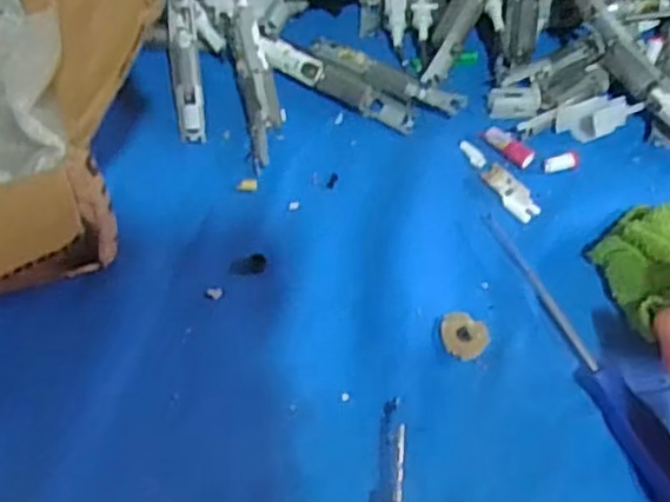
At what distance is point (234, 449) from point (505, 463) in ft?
0.42

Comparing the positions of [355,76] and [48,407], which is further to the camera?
[355,76]

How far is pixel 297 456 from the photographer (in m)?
0.34

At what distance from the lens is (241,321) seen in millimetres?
382

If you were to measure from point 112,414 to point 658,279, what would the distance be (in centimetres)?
27.8

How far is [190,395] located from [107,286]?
78 mm

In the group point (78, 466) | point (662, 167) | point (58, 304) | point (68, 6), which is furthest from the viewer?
point (662, 167)

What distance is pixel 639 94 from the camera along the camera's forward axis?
0.44 m

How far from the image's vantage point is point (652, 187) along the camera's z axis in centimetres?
42.7

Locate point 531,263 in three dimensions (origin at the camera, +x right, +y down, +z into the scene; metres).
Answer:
(0.107, 0.007, 0.400)

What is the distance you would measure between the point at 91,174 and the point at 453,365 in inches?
7.71

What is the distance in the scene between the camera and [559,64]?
471 mm

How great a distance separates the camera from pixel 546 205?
422 millimetres

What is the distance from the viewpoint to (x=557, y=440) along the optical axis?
13.77 inches

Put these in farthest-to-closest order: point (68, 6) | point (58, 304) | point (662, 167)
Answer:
point (662, 167) → point (58, 304) → point (68, 6)

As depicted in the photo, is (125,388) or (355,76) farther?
(355,76)

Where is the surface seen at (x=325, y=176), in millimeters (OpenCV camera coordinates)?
(-6, -44, 433)

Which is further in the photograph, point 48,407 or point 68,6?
point 48,407

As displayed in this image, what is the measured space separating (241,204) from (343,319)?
93 mm

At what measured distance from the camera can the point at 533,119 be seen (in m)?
0.45

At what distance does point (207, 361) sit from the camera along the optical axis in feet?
1.21

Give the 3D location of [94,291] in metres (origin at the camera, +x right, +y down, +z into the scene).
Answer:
(-0.127, 0.021, 0.388)

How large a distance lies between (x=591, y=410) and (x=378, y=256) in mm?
134
